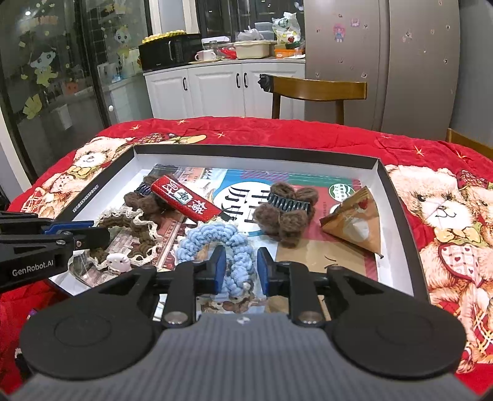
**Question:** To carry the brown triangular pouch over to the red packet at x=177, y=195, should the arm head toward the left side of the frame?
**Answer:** yes

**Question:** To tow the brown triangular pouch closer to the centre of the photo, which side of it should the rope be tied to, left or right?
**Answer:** left

